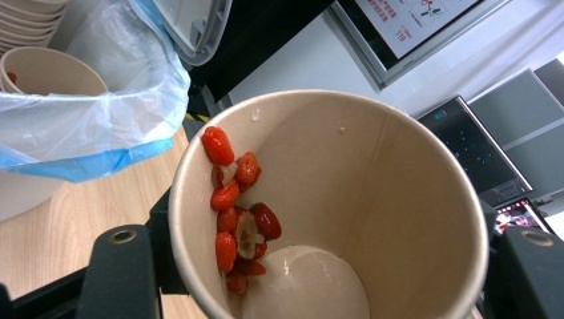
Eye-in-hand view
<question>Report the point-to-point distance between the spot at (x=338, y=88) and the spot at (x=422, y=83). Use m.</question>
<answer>I get 0.40 m.</answer>
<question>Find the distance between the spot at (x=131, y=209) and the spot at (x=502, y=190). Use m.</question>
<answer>I'd say 1.65 m.</answer>
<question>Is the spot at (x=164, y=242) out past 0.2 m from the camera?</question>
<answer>No.</answer>
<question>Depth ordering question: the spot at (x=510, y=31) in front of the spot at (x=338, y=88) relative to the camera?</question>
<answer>Yes.</answer>
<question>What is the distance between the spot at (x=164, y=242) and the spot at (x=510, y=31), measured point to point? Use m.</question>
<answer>Roughly 1.50 m.</answer>
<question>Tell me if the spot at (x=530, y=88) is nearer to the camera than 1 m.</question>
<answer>No.</answer>
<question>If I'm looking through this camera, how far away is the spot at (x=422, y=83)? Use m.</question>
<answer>Roughly 1.29 m from the viewpoint.</answer>
